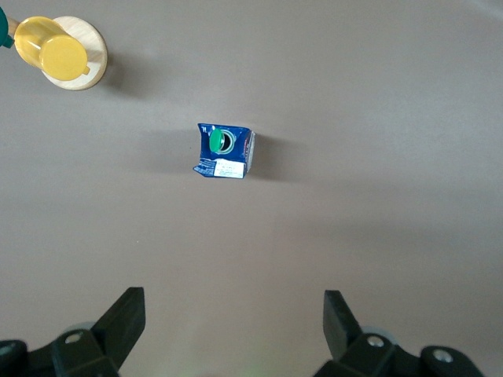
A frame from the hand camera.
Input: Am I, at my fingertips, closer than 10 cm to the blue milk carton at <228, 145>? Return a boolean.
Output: False
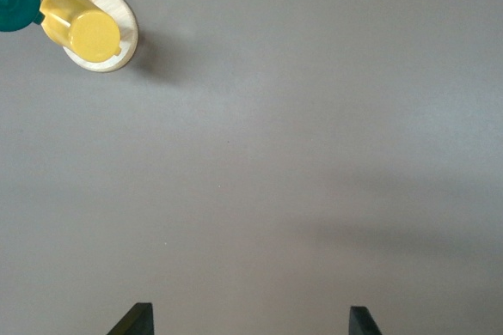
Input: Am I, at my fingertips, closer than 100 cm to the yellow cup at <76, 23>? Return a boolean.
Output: True
